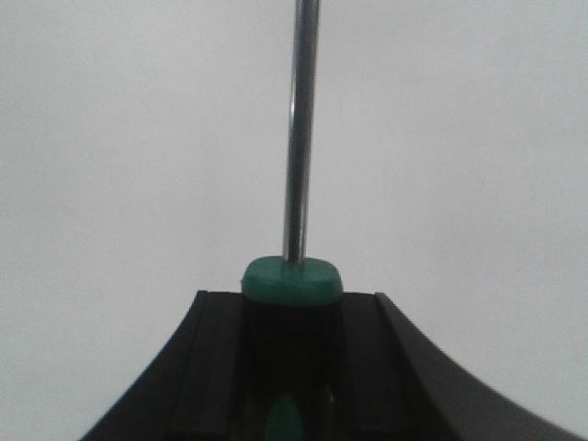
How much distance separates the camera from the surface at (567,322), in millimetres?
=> 209 mm
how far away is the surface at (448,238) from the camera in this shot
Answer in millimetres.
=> 220 mm
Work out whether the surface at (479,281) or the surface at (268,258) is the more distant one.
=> The surface at (479,281)
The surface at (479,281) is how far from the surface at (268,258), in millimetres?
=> 146 mm
